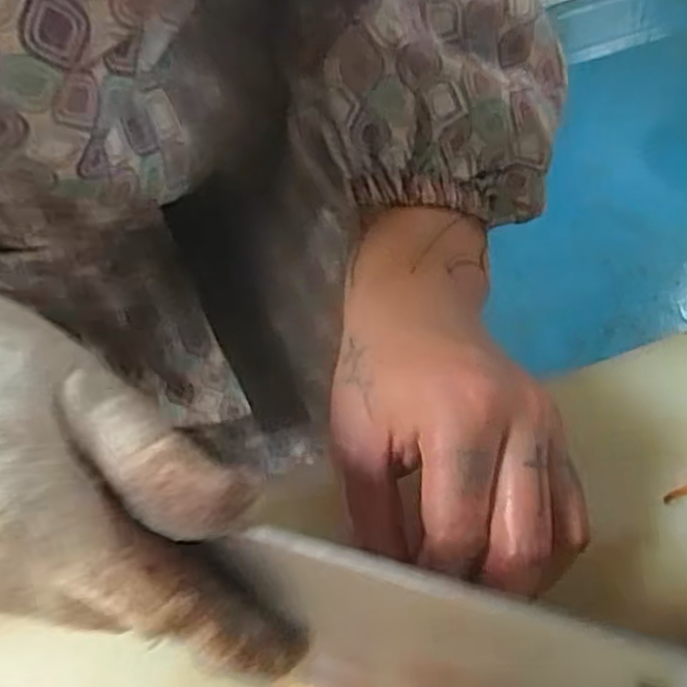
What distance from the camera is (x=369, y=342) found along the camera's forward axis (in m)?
0.30

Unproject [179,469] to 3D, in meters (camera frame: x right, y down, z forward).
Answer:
(-0.044, 0.038, 0.231)

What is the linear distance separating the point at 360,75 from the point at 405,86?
18mm

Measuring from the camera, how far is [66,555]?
0.23 m

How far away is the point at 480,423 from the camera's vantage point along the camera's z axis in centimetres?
25.9

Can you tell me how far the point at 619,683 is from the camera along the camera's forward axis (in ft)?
0.59

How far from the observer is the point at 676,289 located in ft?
5.21

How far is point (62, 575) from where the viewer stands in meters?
0.23

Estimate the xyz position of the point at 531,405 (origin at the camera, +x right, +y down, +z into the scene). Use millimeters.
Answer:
(69, 23, 271)

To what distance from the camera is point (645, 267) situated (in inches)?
65.85

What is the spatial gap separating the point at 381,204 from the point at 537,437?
0.12 metres

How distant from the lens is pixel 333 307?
515 millimetres

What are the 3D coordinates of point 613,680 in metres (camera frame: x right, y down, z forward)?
(0.072, 0.090, 0.183)

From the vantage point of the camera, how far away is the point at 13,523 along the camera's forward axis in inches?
8.58
